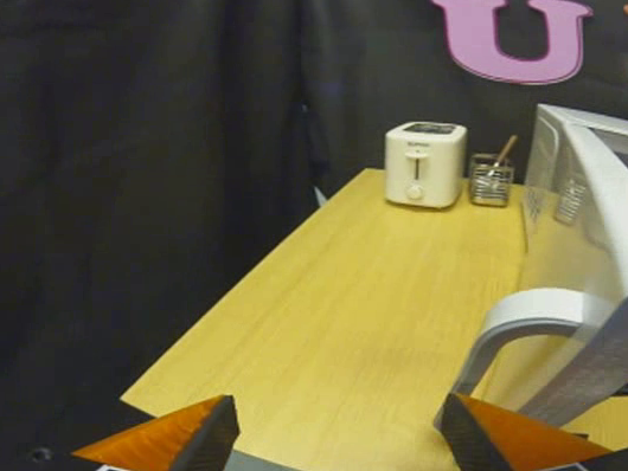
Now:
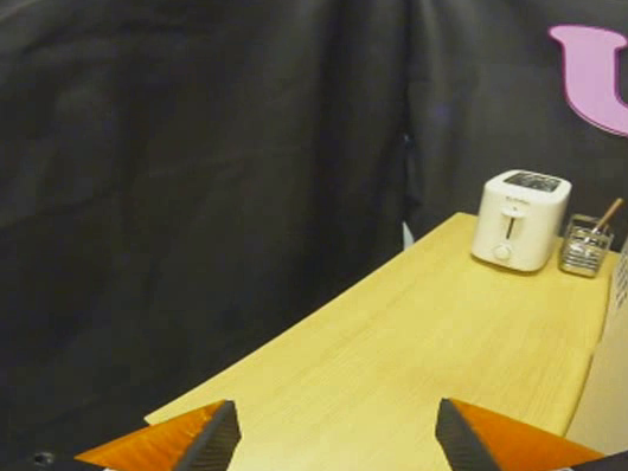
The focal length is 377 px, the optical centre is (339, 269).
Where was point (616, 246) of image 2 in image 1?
[519, 178]
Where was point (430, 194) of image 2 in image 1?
[336, 155]
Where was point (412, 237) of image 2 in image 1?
[325, 196]
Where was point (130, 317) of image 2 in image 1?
[75, 313]
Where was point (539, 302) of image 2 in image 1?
[460, 232]
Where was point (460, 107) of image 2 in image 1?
[351, 73]
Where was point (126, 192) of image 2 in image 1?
[53, 185]
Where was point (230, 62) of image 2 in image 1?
[136, 51]
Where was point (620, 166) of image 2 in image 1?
[509, 108]
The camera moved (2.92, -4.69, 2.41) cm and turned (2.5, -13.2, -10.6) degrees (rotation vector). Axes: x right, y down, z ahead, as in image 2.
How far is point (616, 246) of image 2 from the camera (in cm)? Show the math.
Match in image 1: (519, 178)
Lens distortion: too large to triangulate
Depth ≈ 57.5 cm
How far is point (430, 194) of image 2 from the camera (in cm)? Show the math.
Match in image 1: (336, 155)
Lens distortion: too large to triangulate
Depth ≈ 78.8 cm
